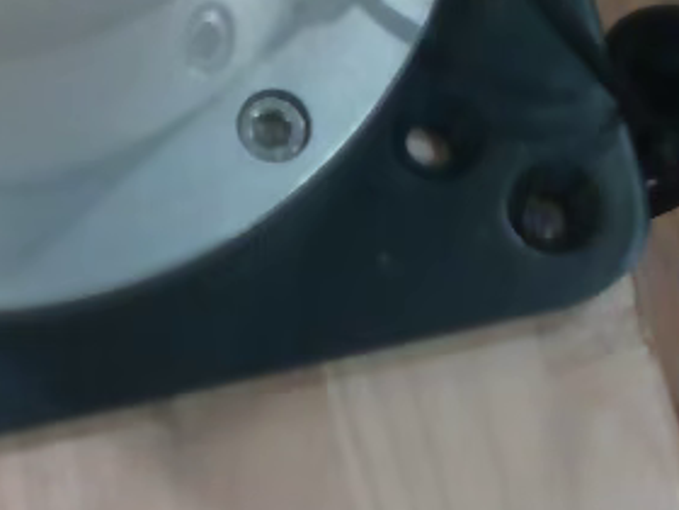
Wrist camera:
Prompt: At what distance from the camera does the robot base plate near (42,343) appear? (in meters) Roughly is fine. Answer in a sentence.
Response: The photo places the robot base plate near (42,343) at a depth of 0.16 m.

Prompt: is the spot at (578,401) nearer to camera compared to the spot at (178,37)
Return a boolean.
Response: false

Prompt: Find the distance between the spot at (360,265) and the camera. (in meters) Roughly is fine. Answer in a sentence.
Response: The spot at (360,265) has a depth from the camera of 0.17 m.

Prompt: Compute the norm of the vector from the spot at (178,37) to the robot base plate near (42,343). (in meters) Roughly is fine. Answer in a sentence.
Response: A string stretched from the spot at (178,37) to the robot base plate near (42,343) would measure 0.06 m.

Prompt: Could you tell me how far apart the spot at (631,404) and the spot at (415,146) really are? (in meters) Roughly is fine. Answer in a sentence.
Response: The spot at (631,404) and the spot at (415,146) are 0.05 m apart.

